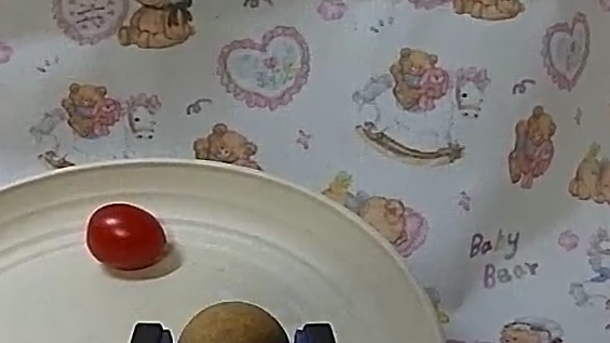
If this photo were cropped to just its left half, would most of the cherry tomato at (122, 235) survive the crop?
yes

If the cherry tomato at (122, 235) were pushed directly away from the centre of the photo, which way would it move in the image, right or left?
left

